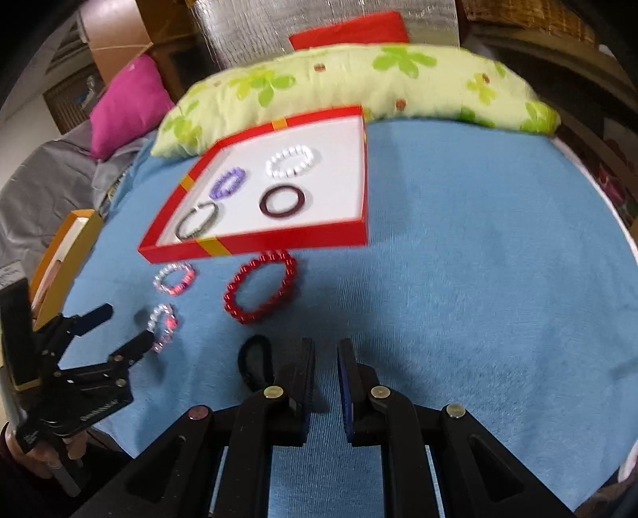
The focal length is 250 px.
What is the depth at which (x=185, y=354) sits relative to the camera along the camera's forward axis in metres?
0.176

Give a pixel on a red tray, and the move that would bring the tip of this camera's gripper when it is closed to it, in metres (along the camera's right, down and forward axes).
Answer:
(255, 243), offset (-0.058, -0.068, 0.070)

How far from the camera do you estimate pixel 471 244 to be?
0.171 metres

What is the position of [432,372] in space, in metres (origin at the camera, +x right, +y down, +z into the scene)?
(0.065, 0.055, 0.129)

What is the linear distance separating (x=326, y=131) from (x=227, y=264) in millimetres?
247

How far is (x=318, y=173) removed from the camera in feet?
0.838

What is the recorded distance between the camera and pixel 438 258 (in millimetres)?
171

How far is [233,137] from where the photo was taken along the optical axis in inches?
14.28

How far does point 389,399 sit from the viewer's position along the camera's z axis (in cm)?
7.2

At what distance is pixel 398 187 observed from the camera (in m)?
0.224

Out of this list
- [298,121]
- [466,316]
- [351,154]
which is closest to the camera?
[466,316]

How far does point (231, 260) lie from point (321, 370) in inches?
5.23

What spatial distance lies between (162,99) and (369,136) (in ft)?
2.507

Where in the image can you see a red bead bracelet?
(261, 292)

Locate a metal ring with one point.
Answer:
[255, 365]

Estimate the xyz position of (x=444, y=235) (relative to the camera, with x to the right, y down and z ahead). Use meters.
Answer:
(0.099, -0.037, 0.181)

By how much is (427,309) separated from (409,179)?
14.7 centimetres

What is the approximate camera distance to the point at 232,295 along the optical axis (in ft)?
0.624

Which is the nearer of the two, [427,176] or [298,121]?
[427,176]

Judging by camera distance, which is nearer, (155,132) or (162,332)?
(162,332)
